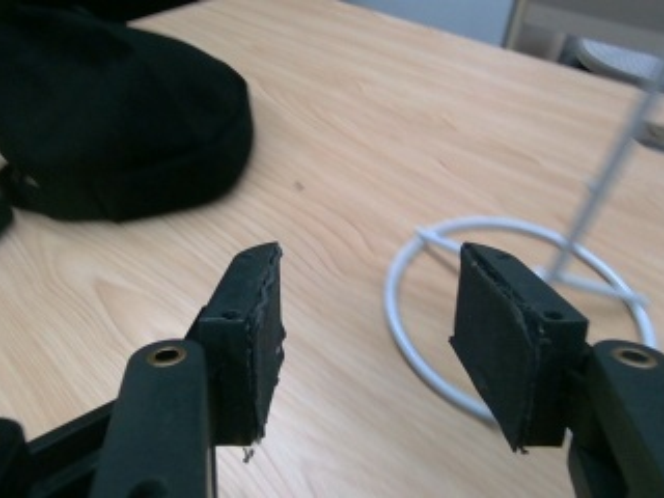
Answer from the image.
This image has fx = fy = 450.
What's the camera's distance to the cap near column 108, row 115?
0.253 meters
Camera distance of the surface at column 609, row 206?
0.298 meters
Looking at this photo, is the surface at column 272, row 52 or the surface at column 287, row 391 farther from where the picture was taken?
the surface at column 272, row 52
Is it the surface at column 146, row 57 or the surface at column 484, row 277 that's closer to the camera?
the surface at column 484, row 277
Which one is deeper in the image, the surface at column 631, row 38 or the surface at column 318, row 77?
the surface at column 631, row 38
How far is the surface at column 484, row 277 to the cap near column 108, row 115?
0.240 meters
